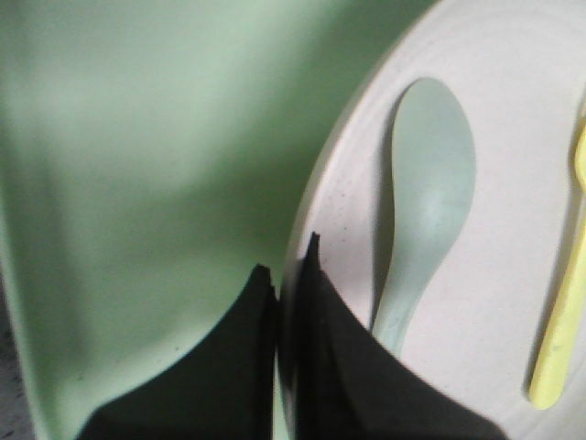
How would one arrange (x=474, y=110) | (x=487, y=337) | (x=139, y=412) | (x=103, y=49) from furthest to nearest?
(x=487, y=337)
(x=474, y=110)
(x=103, y=49)
(x=139, y=412)

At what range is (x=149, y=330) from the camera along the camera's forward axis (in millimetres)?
149

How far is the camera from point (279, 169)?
0.172 metres

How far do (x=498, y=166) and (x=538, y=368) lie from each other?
0.369 ft

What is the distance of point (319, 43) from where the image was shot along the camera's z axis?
0.589 feet

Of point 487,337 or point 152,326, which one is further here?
point 487,337

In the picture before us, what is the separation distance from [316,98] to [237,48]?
0.037 m

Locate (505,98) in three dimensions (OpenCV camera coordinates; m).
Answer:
(0.083, -0.039, 0.176)

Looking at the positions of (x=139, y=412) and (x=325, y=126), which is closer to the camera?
(x=139, y=412)

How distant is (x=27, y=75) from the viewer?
0.128 m

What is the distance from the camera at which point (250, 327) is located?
0.087 m

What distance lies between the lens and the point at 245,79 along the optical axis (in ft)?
0.538

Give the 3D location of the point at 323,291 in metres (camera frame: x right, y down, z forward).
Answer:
(0.007, 0.021, 0.103)

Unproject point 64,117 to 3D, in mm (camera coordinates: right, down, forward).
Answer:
(-68, -24, 134)

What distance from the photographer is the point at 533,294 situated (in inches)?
8.46

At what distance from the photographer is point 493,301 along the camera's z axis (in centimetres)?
20.3

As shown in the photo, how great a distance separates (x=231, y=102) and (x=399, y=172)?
0.066 metres

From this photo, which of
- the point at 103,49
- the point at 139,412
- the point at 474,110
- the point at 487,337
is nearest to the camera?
the point at 139,412

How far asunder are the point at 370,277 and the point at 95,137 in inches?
4.15

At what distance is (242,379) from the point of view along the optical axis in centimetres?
6.8

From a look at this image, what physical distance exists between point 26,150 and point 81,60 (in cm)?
3.2

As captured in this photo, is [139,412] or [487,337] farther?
[487,337]

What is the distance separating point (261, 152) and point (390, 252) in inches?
2.43
